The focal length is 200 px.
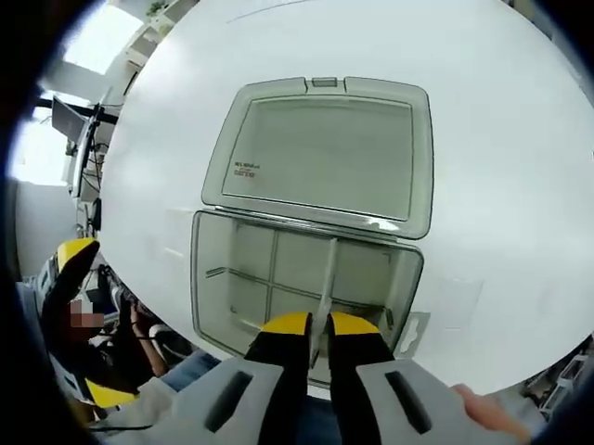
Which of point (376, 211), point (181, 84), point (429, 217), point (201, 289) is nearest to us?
point (429, 217)

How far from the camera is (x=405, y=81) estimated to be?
0.439 feet

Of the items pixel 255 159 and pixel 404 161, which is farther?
pixel 255 159

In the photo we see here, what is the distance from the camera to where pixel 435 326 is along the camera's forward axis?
0.13 m

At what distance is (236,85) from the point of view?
0.18 m

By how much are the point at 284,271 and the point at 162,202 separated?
0.20 m

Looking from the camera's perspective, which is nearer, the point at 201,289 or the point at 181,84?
the point at 201,289

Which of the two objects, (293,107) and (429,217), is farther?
(293,107)

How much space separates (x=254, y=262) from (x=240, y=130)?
12.1cm

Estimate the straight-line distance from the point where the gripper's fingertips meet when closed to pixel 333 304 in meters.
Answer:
0.03

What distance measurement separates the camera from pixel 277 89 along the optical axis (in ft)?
0.46

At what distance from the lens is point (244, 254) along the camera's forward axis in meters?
0.17

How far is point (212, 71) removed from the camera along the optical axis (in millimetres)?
193

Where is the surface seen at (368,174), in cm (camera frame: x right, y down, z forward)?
(3.8, -3.5, 12.9)

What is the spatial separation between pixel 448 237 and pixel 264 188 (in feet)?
0.50

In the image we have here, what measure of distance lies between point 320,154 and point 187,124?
20.6 cm

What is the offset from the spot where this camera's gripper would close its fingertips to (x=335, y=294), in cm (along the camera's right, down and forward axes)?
(0.8, 0.1, 2.6)

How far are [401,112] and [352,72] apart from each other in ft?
0.24

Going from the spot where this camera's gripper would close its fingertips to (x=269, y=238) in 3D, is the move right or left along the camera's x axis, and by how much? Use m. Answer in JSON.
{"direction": "left", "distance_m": 0.048}

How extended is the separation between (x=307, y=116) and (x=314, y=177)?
5.4 cm

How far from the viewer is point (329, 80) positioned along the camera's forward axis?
12.4cm

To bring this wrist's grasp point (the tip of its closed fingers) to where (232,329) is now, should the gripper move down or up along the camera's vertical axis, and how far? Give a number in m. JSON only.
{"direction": "down", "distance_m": 0.057}

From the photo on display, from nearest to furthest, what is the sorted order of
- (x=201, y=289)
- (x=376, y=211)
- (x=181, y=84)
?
1. (x=376, y=211)
2. (x=201, y=289)
3. (x=181, y=84)

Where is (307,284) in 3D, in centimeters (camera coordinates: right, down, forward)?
(-0.4, 4.9, 15.9)

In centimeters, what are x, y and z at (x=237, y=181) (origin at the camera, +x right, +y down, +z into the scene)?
(-6.0, -3.6, 14.5)

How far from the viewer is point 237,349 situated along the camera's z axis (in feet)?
0.44

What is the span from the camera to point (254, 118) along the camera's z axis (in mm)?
148
